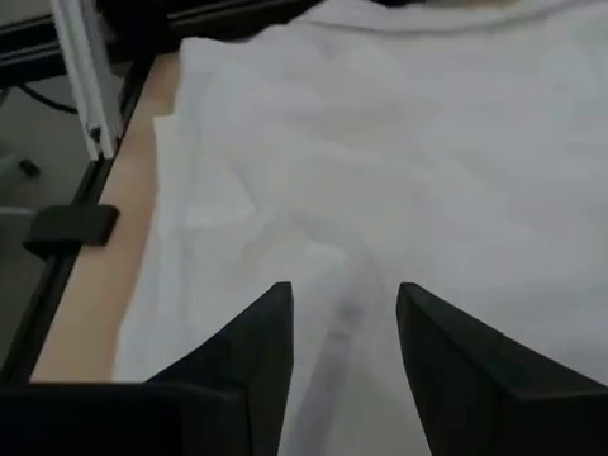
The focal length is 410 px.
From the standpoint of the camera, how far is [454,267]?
0.169 m

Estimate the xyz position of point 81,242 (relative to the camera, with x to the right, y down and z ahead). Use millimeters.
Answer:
(-130, 9, 238)

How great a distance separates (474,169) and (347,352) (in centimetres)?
10.3

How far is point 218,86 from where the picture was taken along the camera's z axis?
0.842 feet

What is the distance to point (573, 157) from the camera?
184mm

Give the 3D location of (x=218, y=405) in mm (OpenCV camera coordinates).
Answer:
(-10, 20, 46)

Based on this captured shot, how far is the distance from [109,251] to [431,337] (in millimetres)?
205

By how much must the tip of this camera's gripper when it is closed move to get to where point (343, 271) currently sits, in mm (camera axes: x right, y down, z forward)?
(7, 0, 68)

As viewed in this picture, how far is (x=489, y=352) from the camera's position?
0.222 feet

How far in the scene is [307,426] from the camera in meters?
0.153

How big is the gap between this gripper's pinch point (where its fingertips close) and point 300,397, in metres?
0.069

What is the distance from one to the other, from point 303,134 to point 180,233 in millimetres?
84

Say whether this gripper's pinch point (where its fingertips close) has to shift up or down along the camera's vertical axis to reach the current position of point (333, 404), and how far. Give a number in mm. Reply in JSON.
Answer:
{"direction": "down", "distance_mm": 49}

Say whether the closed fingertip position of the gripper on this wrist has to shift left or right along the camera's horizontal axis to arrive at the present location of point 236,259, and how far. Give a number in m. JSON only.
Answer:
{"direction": "left", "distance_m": 0.043}

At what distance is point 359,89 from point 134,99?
0.554 feet

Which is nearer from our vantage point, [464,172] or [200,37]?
[464,172]

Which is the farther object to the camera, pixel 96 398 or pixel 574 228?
pixel 574 228

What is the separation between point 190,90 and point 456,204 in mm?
180

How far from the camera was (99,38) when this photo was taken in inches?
10.58

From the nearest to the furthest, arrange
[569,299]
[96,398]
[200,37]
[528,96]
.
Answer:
1. [96,398]
2. [569,299]
3. [528,96]
4. [200,37]

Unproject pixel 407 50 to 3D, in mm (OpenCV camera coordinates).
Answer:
(62, -107, 246)

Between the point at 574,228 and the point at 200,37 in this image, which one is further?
the point at 200,37

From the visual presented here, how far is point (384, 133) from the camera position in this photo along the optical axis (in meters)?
0.215

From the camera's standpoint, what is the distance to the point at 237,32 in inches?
12.16

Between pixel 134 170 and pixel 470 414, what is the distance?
24.8cm

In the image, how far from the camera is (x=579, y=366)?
0.142m

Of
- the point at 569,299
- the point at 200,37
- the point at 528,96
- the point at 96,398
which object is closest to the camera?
the point at 96,398
